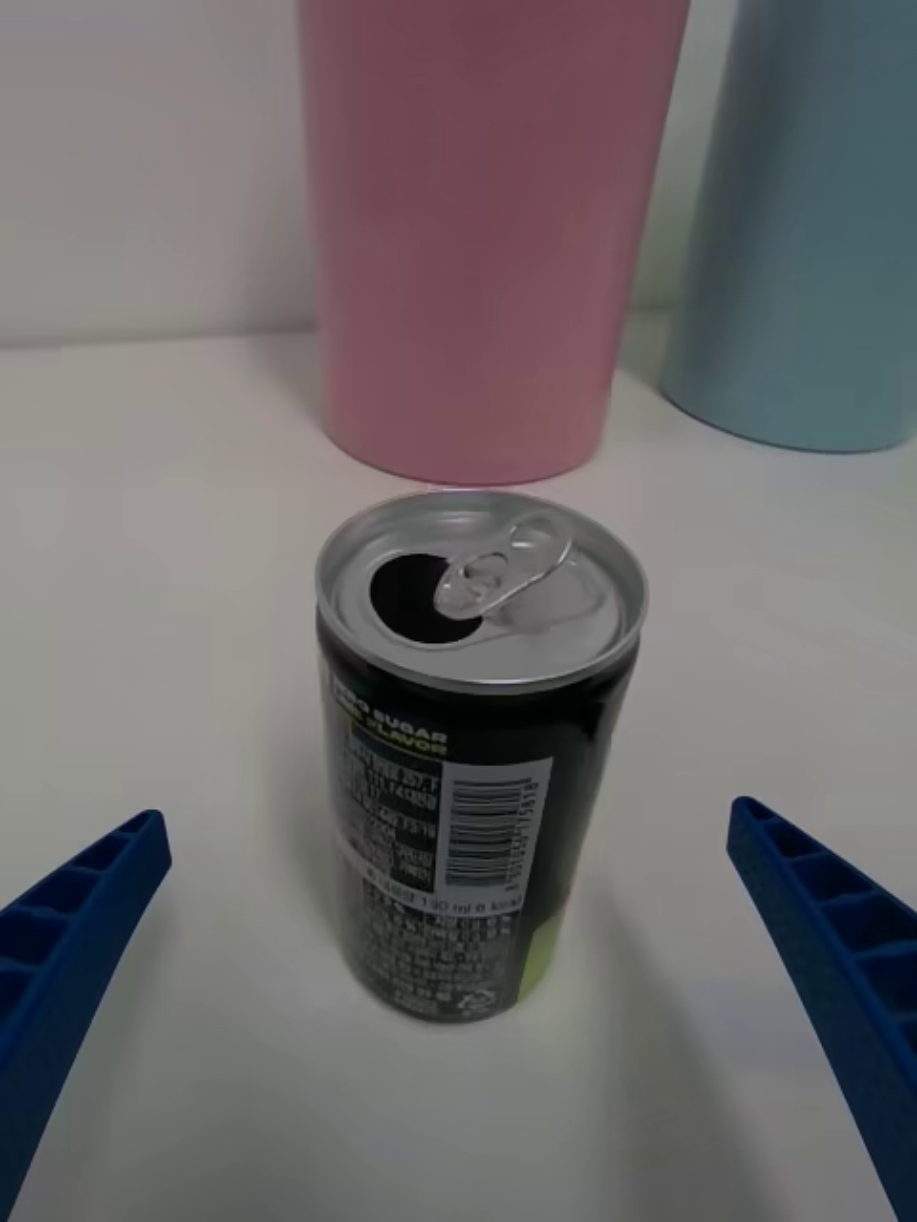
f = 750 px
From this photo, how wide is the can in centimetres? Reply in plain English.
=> Around 4.7 centimeters, I'd say.
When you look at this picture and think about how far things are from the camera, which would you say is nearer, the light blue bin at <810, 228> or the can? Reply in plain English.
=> The can is closer to the camera.
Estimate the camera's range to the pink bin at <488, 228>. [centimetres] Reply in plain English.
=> 28.9 centimeters, roughly.
